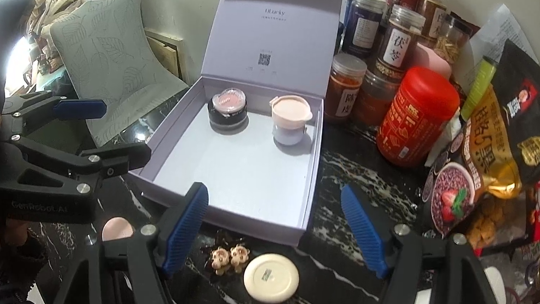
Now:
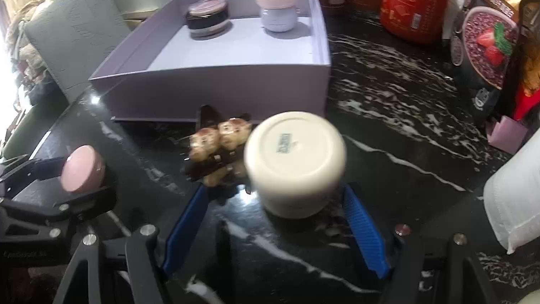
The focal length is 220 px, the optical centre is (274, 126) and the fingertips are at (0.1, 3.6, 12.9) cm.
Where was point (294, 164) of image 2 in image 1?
[268, 287]
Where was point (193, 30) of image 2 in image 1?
[214, 123]
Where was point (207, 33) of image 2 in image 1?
[225, 128]
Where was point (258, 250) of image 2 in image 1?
out of view
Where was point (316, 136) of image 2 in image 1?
[284, 274]
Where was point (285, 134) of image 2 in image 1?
[268, 270]
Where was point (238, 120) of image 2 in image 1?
[242, 249]
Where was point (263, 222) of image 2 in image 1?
[247, 299]
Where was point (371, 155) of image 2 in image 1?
[322, 272]
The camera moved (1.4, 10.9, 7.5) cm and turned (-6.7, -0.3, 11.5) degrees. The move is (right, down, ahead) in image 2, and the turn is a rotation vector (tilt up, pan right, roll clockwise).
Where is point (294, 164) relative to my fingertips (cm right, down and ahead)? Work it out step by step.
In image 1: (268, 287)
Lens distortion: too large to triangulate
Depth ≈ 10.3 cm
Right of the camera = (x − centre x) × depth / focal length = (294 − 274) × 10.3 / 220 = 0.9 cm
Down from the camera = (y − centre y) × depth / focal length = (164 − 126) × 10.3 / 220 = 1.8 cm
From the fingertips = (right, down, depth) − fingertips = (0.9, 1.8, 10.3) − (0.1, 3.6, 12.9) = (0.8, -1.8, -2.6) cm
Between the fingers? no
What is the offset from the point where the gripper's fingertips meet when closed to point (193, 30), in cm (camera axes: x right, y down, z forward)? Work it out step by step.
In image 1: (214, 123)
Lens distortion: too large to triangulate
Depth ≈ 27.6 cm
Right of the camera ≈ -11.4 cm
Down from the camera ≈ -13.5 cm
From the fingertips = (right, down, depth) − fingertips = (-11.4, -13.5, 27.6) − (0.1, 3.6, 12.9) = (-11.5, -17.1, 14.7) cm
Between the fingers? no
